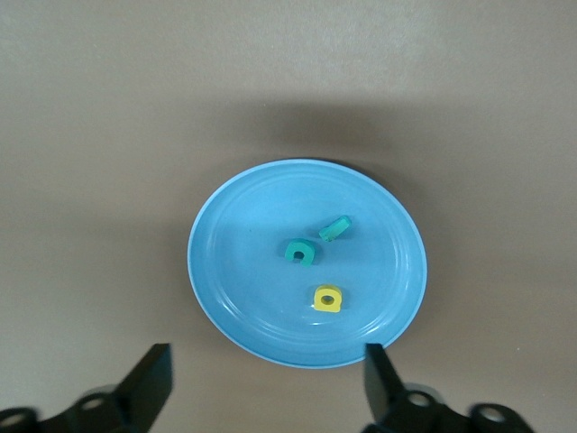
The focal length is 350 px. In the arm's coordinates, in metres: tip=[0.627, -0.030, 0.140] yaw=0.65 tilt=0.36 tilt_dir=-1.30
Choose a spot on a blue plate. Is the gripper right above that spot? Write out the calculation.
Blue plate: pixel (255, 293)
Spot straight below the gripper: (301, 225)
Offset right in the image ≈ -0.042 m
Offset up in the image ≈ -0.069 m
Image right, in the arm's axes = (cos(yaw), sin(yaw)) = (cos(0.65), sin(0.65)) = (0.796, 0.605)
Image up, in the arm's axes = (-sin(yaw), cos(yaw)) = (-0.605, 0.796)
Move = offset right · image right + offset up · image up = -0.042 · (0.796, 0.605) + (-0.069) · (-0.605, 0.796) = (0.008, -0.080) m
Goal = tip + move = (0.627, -0.030) + (0.008, -0.080) = (0.635, -0.110) m
Distance to move = √(0.008² + (-0.080)²) = 0.080 m
Lined up (within 0.02 m)? 0.080 ≥ 0.02, so no
